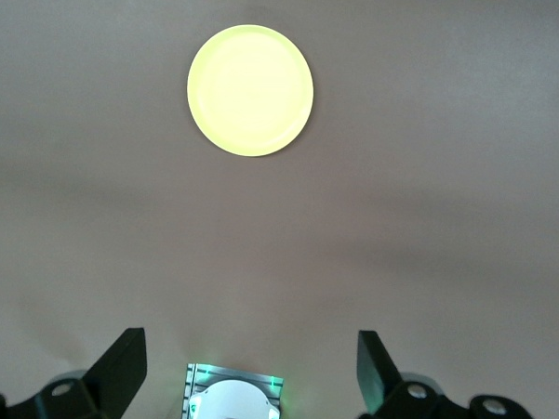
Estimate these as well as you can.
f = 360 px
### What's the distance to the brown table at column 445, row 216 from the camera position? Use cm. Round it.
60

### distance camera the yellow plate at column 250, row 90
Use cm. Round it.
54

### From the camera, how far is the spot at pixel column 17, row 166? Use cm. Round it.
59

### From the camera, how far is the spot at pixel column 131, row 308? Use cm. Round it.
68

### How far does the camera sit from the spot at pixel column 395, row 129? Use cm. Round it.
55

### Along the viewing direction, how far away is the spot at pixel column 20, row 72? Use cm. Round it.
54

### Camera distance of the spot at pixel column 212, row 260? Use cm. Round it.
64

